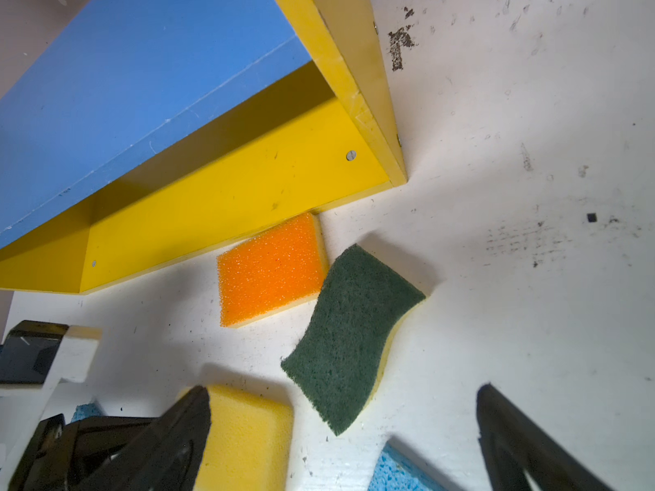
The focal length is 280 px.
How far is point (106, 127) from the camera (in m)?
0.176
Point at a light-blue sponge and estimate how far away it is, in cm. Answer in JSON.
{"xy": [398, 474], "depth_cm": 17.5}
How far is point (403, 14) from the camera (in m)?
0.274
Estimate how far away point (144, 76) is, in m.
0.167
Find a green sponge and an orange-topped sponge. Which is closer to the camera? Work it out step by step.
Green sponge: pixel (335, 363), depth ≈ 20.1 cm
Orange-topped sponge: pixel (272, 271), depth ≈ 25.0 cm
Compare the depths: 20.1 < 25.0
Closer to the camera: green sponge
